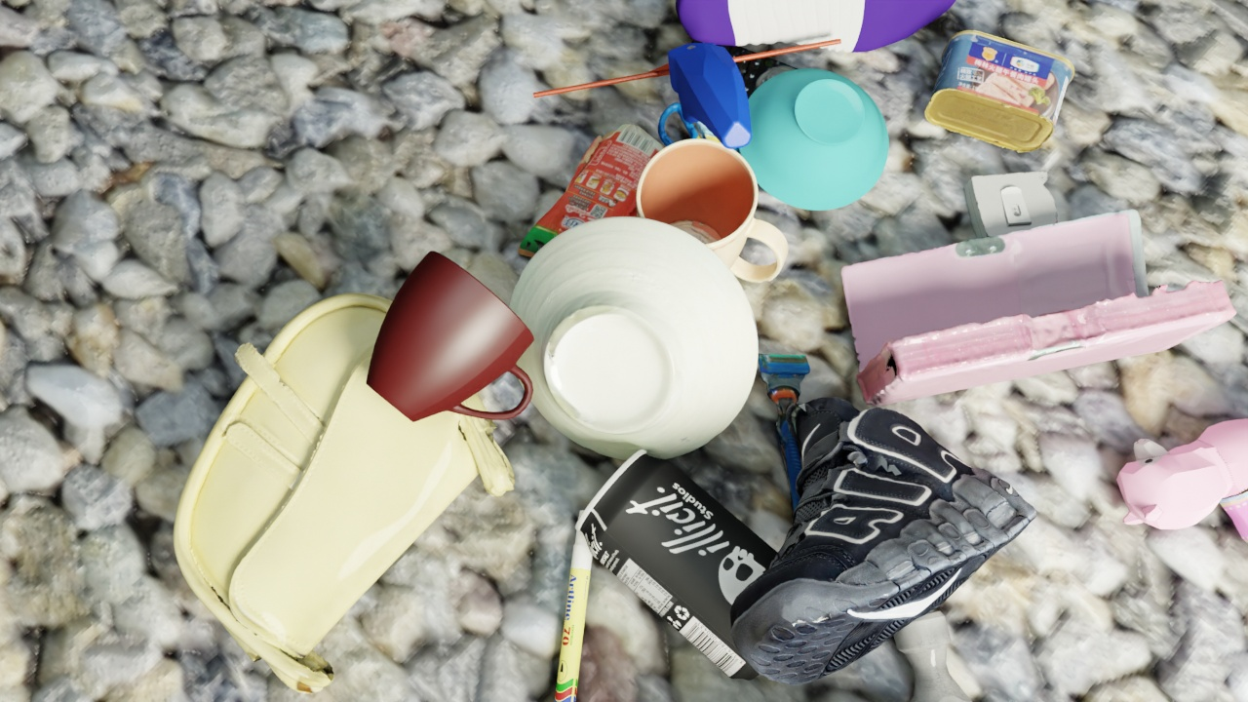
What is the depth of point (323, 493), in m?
0.558
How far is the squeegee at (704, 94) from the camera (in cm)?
64.0
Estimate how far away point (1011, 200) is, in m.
0.684
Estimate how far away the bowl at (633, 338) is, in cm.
58.9
